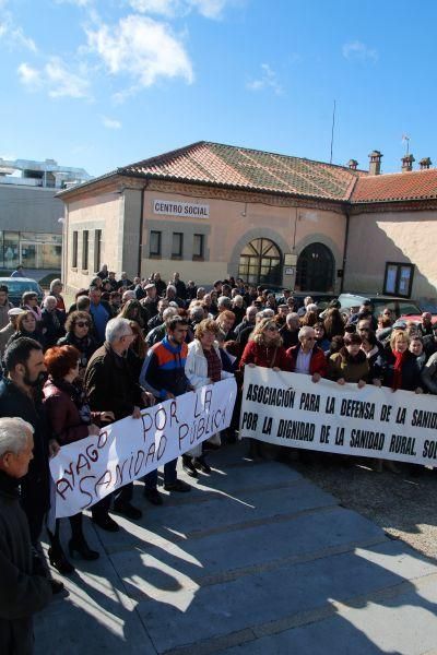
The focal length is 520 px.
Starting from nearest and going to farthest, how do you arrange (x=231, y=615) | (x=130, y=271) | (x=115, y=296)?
1. (x=231, y=615)
2. (x=115, y=296)
3. (x=130, y=271)

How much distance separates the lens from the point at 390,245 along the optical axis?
70.3 ft

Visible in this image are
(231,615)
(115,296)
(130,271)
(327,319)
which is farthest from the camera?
(130,271)

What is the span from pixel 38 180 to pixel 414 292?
39.2 m

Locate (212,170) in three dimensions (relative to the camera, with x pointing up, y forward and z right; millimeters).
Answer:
(6365, 21094, -244)

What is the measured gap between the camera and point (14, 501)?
2.32m

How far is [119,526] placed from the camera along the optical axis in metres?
4.65

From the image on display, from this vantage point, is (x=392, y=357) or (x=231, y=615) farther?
(x=392, y=357)

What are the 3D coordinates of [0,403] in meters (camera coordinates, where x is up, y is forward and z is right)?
(-0.48, 3.31, -1.39)

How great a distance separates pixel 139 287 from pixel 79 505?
347 inches

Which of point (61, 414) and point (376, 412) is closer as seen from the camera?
point (61, 414)

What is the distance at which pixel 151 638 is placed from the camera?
334 cm

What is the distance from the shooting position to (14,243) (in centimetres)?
4166

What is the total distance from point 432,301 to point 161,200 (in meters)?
10.8

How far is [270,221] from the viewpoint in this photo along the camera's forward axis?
21.6 meters

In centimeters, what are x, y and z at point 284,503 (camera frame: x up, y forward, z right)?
(-179, 527, 67)

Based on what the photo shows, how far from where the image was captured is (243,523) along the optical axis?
15.8ft

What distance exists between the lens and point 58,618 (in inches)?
137

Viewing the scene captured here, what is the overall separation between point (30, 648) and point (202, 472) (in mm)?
3572

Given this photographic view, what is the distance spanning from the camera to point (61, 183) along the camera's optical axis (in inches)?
1889

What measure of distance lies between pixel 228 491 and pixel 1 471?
11.5 ft

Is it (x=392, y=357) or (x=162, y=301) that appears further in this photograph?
(x=162, y=301)

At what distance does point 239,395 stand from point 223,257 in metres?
14.6
